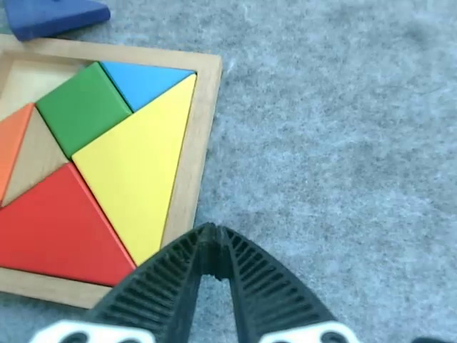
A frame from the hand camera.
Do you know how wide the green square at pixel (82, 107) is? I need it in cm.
Just about 3.5 centimetres.

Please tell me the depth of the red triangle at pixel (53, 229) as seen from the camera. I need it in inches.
Its depth is about 5.3 inches.

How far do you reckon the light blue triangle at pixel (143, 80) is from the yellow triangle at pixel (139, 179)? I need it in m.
Estimated: 0.048 metres.

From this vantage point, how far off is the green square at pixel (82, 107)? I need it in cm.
That's 14.8 centimetres.

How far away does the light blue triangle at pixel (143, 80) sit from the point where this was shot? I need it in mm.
151 millimetres or so.

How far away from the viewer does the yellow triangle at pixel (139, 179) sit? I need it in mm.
Somewhere near 139 millimetres.

